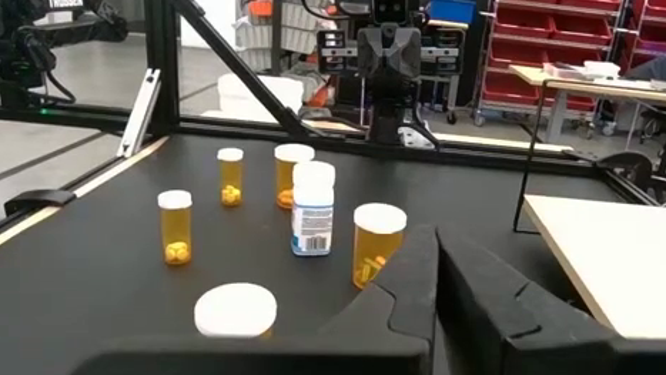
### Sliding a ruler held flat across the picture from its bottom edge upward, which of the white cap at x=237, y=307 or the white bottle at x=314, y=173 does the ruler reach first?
The white cap

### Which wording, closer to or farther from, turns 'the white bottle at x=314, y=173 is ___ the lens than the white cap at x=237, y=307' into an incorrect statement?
Closer to

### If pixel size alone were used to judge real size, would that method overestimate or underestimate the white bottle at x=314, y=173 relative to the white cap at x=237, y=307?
Underestimate

